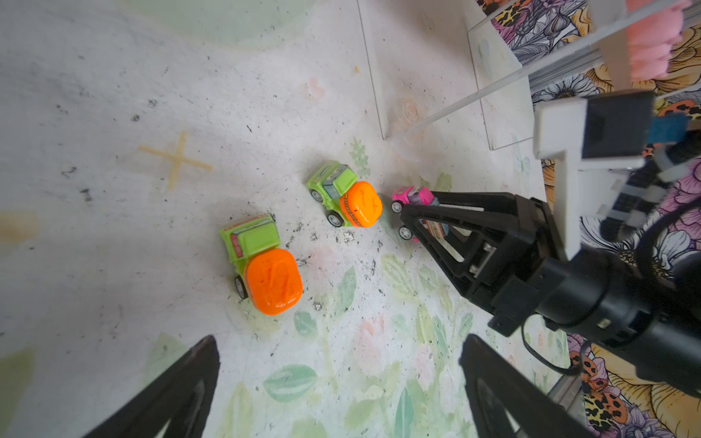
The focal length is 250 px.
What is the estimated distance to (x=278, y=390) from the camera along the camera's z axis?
151mm

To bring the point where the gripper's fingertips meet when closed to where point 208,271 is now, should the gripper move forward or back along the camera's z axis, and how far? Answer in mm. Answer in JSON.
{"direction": "forward", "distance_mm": 42}

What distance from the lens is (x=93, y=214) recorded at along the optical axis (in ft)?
0.363

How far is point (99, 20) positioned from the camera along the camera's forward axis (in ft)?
0.398

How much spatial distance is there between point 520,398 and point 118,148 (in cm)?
18.3

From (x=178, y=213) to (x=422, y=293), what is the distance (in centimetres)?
22.4

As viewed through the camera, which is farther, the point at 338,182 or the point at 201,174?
the point at 338,182

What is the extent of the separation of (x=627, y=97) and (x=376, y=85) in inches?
7.13

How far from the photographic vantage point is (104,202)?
0.113m

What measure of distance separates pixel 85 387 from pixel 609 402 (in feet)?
3.067

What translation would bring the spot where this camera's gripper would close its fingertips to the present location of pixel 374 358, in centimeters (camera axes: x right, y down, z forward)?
(2.7, 6.2, 10.7)

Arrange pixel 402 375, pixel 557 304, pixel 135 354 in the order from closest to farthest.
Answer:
pixel 135 354
pixel 557 304
pixel 402 375

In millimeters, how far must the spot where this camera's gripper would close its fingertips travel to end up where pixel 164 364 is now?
90

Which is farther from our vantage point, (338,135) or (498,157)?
(498,157)

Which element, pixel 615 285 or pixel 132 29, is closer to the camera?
pixel 132 29

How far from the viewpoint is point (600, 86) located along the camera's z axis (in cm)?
63.0

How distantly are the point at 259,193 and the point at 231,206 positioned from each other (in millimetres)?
19

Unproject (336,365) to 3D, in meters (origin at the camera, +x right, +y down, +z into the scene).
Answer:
(-0.004, 0.105, 0.178)

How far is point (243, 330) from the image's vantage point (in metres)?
0.143

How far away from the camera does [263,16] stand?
0.180 metres

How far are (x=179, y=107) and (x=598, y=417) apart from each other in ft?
3.206

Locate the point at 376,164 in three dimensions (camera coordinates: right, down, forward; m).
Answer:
(0.034, -0.042, 0.236)

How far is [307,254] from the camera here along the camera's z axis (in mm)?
176

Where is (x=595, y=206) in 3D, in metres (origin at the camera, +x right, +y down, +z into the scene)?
(0.160, -0.002, 0.155)

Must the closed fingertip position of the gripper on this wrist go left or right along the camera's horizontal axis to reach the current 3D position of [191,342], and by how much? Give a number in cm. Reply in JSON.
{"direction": "left", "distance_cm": 7.7}

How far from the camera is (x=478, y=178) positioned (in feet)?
1.259

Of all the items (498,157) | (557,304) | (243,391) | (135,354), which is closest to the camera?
(135,354)
